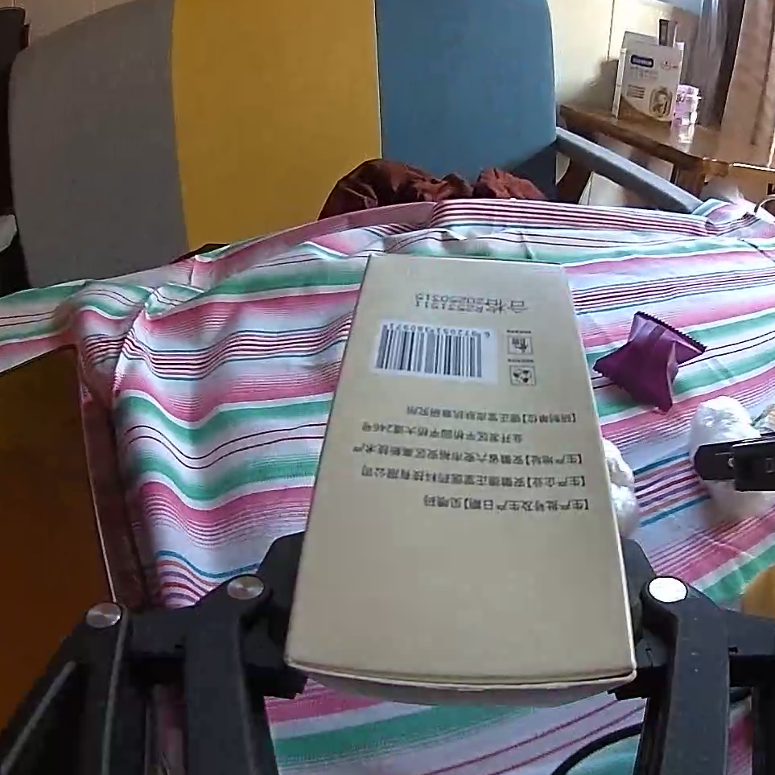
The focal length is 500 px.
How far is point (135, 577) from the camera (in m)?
0.17
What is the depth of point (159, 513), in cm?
18.9
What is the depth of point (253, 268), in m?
0.36
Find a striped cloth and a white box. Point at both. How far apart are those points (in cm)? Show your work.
Striped cloth: at (213, 356), depth ≈ 30.9 cm
White box: at (463, 556), depth ≈ 7.8 cm
Offset across the image ≈ 16.8 cm
Depth offset = 30.9 - 7.8 = 23.1 cm
Total distance = sqrt(offset across the image^2 + depth offset^2) = sqrt(16.8^2 + 23.1^2) = 28.6 cm
